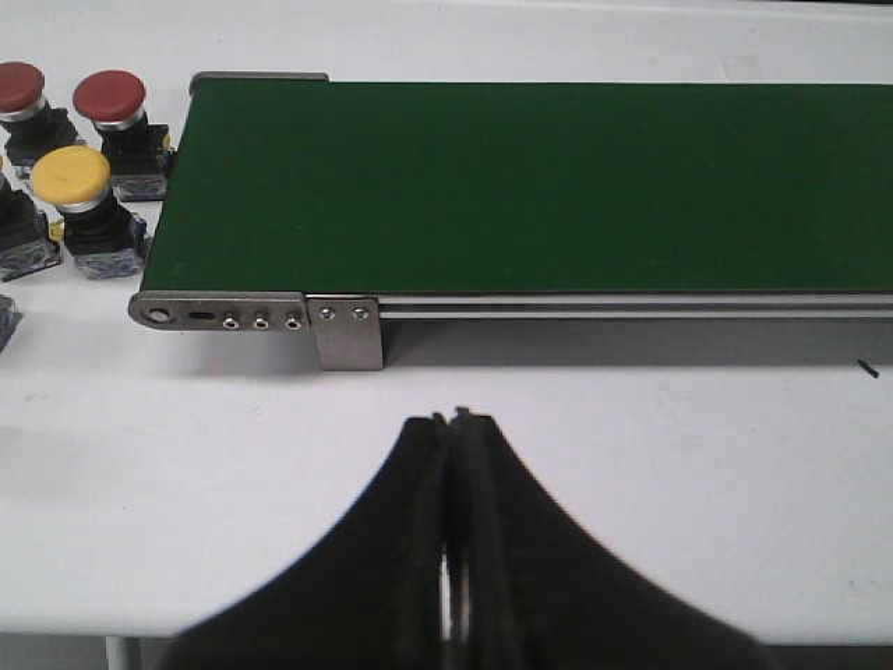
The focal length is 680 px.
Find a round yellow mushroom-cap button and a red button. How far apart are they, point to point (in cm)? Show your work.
Round yellow mushroom-cap button: at (70, 175), depth ≈ 34.6 cm
Red button: at (109, 97), depth ≈ 37.8 cm
Gap in the image plane ≈ 4.9 cm
Depth gap = 37.8 - 34.6 = 3.2 cm
Total distance = √(gap in the image plane² + depth gap²) = √(4.9² + 3.2²) = 5.9 cm
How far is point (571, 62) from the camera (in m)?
0.526
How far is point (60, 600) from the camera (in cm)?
30.8
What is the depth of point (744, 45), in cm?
54.3
